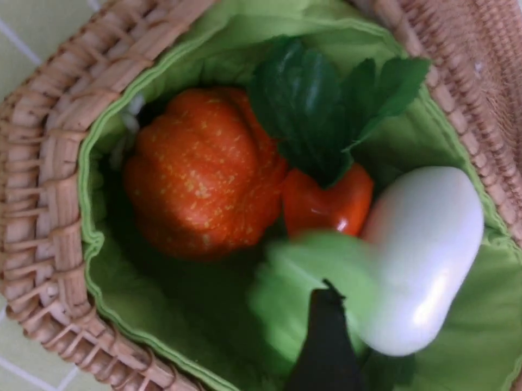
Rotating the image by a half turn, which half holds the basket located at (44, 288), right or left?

right

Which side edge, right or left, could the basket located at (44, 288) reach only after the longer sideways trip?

right

